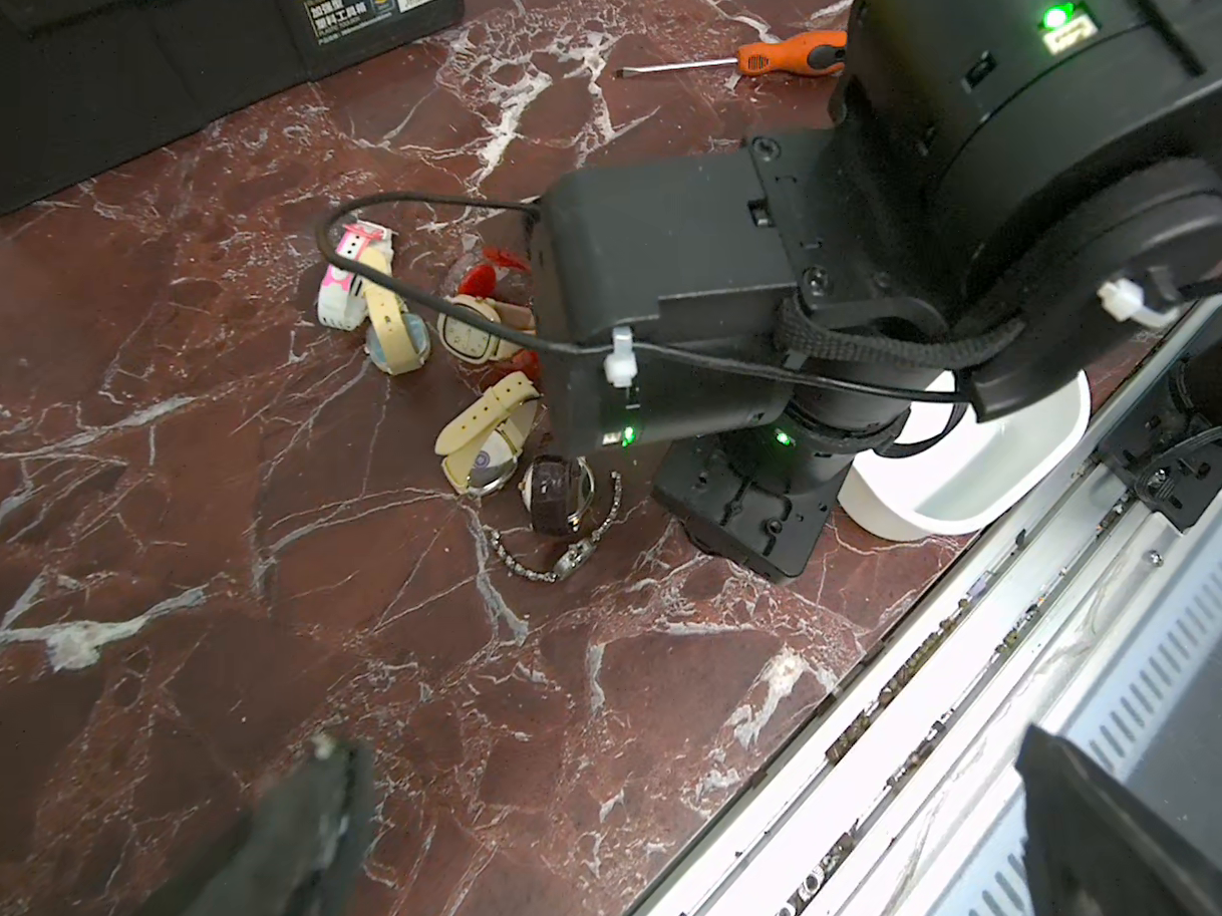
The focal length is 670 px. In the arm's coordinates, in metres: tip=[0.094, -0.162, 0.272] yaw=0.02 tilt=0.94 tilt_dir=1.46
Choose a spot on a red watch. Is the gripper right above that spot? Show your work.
Red watch: at (497, 271)
Where the gripper would land: (597, 747)
Gap right in the image ≈ -0.079 m
Gap up in the image ≈ 0.260 m
Image right, in the arm's axes = (cos(yaw), sin(yaw)) = (cos(0.02), sin(0.02)) = (1.000, 0.020)
Image up, in the arm's axes = (-sin(yaw), cos(yaw)) = (-0.020, 1.000)
Move = gap right × image right + gap up × image up = -0.079 × (1.000, 0.020) + 0.260 × (-0.020, 1.000) = (-0.084, 0.258) m
New position = tip + move = (0.094, -0.162) + (-0.084, 0.258) = (0.010, 0.096) m
Distance to move = √((-0.084)² + 0.258²) = 0.271 m
Lined up (within 0.02 m)? 0.271 ≥ 0.02, so no
